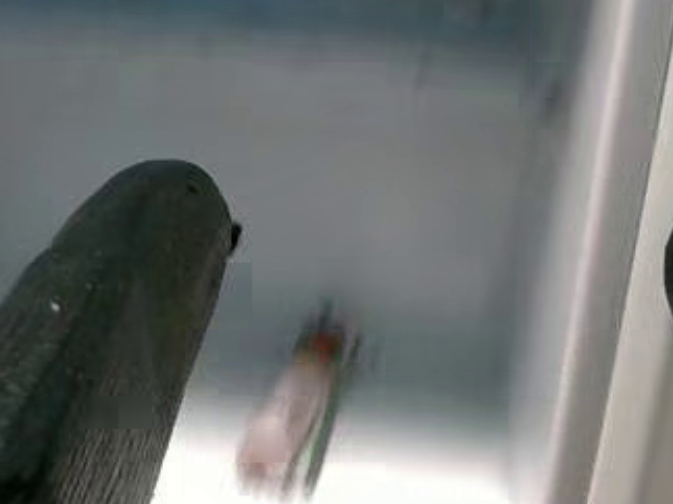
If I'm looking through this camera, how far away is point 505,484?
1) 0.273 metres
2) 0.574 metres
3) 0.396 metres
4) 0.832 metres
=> 3
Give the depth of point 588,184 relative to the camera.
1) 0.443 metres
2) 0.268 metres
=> 2
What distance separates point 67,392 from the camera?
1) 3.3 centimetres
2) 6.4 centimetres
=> 2
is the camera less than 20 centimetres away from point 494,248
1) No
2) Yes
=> 1
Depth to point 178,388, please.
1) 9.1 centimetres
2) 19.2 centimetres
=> 1
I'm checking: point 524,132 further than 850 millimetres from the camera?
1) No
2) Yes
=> 1
